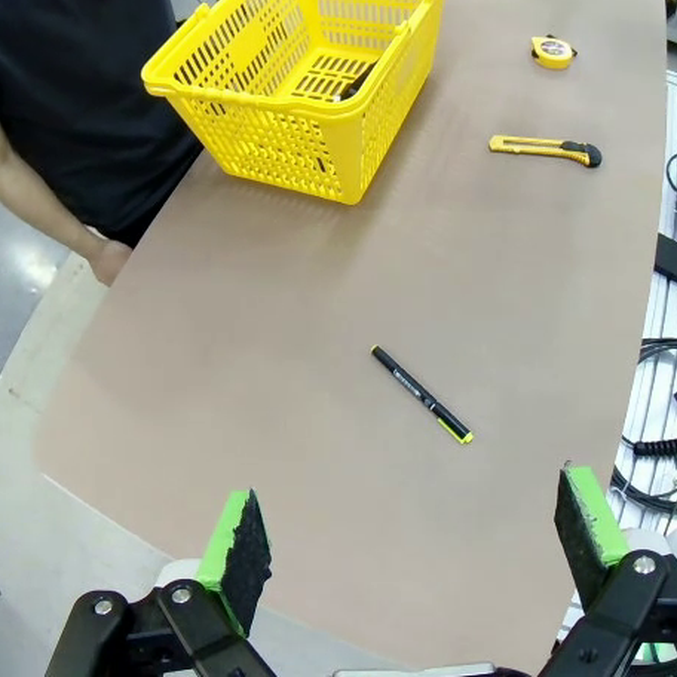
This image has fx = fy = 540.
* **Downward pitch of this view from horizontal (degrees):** 65
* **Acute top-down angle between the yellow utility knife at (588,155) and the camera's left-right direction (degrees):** 14
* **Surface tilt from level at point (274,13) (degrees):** 84
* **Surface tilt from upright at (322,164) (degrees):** 9
